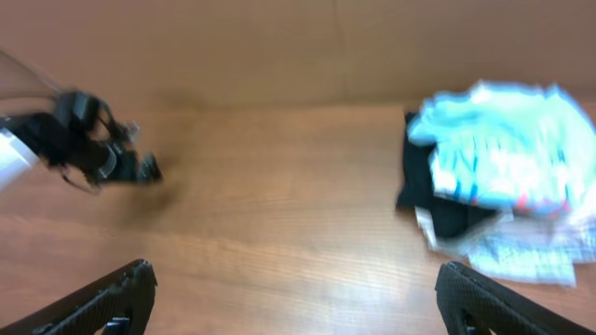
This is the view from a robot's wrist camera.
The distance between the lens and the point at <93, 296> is 0.068 meters.
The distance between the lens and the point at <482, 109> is 0.450 meters.
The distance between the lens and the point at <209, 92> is 0.807 meters.
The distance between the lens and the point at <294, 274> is 0.572 meters.
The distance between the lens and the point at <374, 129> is 0.692 meters.
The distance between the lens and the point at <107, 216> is 0.741 meters.
